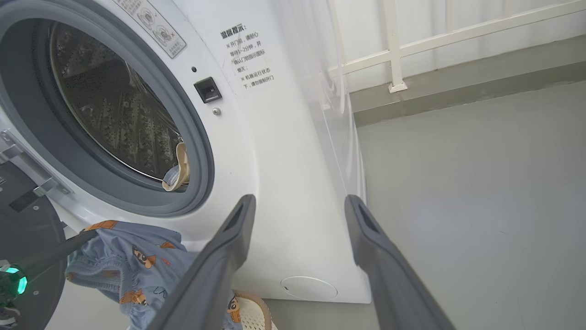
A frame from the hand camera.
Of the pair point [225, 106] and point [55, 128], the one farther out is point [55, 128].
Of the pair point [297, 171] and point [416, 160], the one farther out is point [416, 160].
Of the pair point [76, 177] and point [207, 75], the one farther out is point [76, 177].
